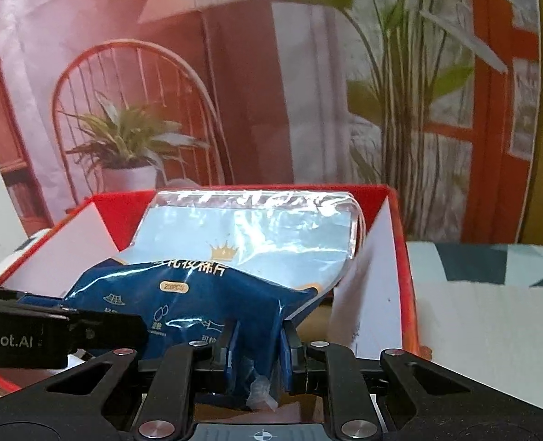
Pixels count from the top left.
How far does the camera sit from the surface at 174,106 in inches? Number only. 21.7
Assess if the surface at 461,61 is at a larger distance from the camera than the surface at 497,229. no
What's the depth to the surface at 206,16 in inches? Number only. 18.1
